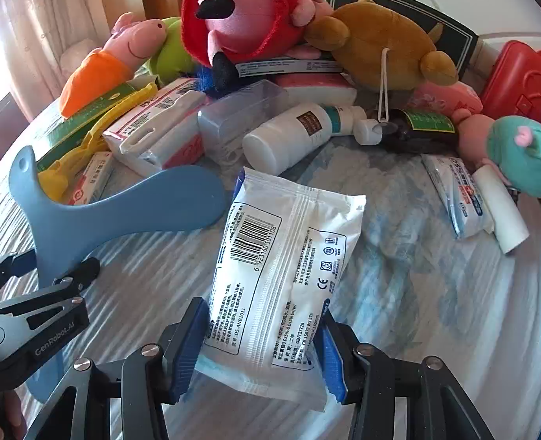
**Looking at this photo, what's the depth of the spot at pixel (277, 336)? (Unit: centimeters)**
9.7 cm.

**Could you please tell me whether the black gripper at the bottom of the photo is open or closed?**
Open, with its jaws apart

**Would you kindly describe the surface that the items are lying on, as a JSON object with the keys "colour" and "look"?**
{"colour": "grey", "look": "streaked and shiny"}

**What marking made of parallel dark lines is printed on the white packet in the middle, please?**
A barcode

